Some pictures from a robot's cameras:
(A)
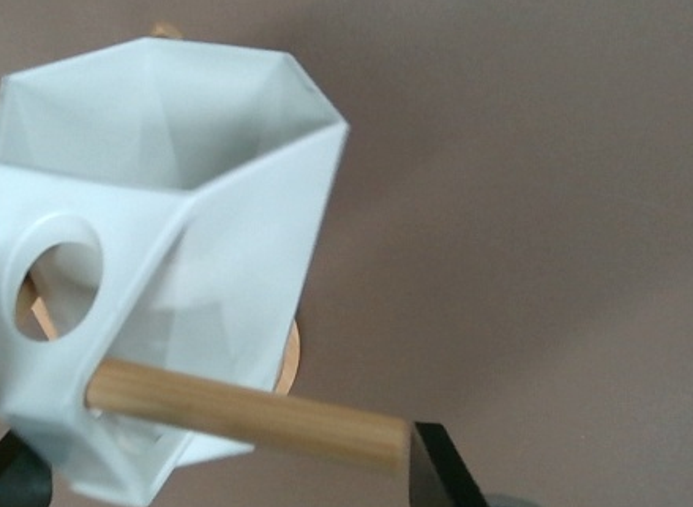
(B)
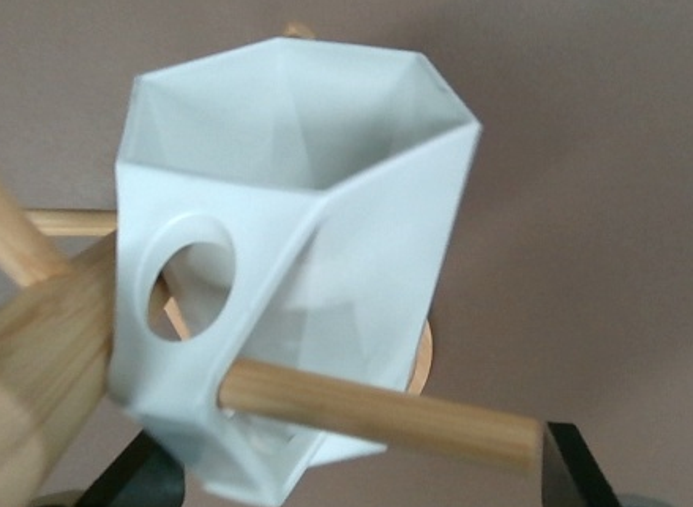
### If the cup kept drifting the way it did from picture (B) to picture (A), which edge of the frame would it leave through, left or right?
left

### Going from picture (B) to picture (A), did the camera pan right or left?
right

